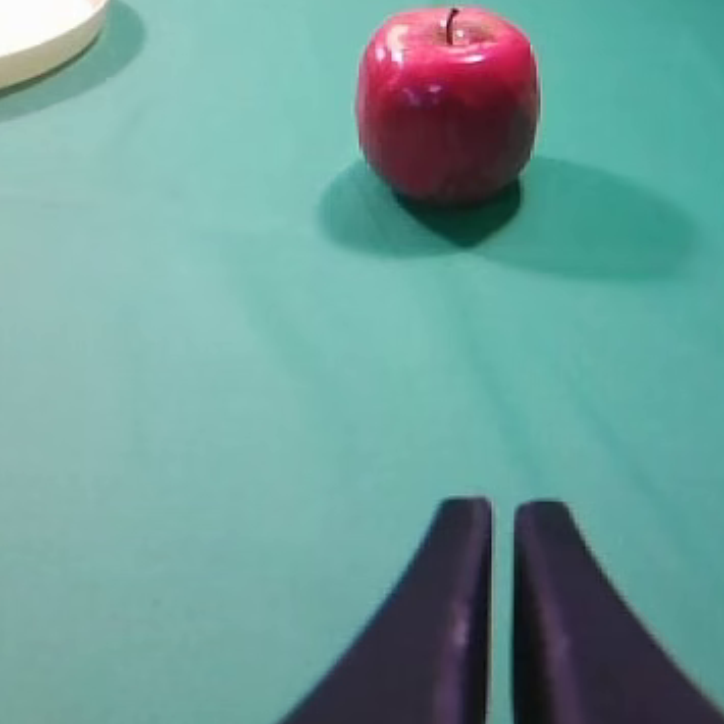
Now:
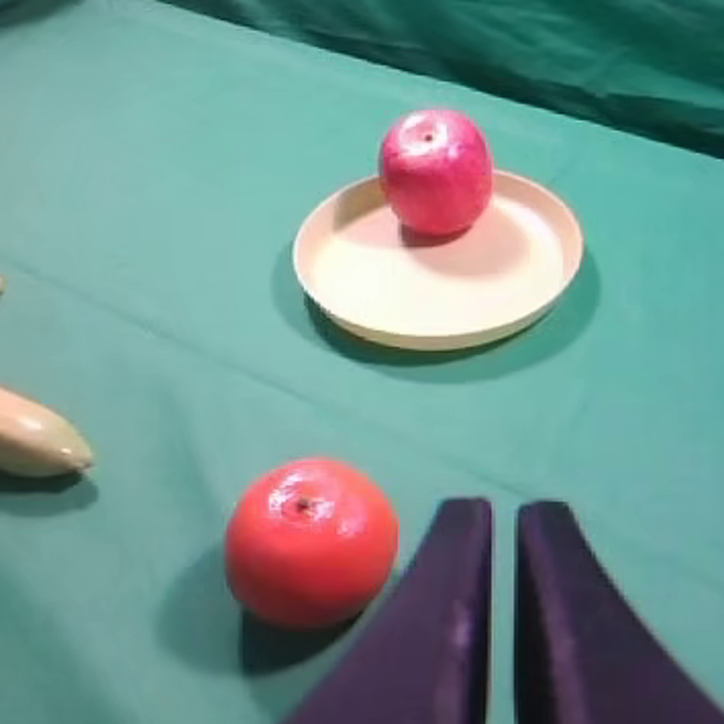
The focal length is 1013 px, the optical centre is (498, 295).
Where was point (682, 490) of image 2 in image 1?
[258, 169]
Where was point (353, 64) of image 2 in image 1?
out of view
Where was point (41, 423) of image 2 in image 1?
out of view
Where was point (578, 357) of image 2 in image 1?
[121, 86]
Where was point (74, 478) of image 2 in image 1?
out of view
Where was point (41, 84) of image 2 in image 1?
out of view
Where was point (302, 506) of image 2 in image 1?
out of view
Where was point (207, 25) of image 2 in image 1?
out of view
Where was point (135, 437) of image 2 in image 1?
out of view
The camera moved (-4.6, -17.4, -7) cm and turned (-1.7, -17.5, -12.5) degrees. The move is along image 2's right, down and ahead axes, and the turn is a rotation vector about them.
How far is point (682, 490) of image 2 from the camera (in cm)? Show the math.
Match in image 1: (258, 169)
Lens distortion: small
With the camera's turn undone = (258, 169) rotated by (1.7, 17.5, 12.5) degrees = (605, 126)
Shift in y = 126 - 490 = -364 px
Pixels from centre = 126 - 295 = -169 px
Depth = (focal length × move down - pixels from centre × move ahead) / shift = (1013 × (-17.4) - (-169) × (-7)) / (-364) = (-17626.2 - 1183) / (-364) = -18809.2 / (-364) = 51.7 cm
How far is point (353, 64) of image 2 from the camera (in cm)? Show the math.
Match in image 1: out of view, so can't triangulate
Estimated depth ≈ 87.6 cm
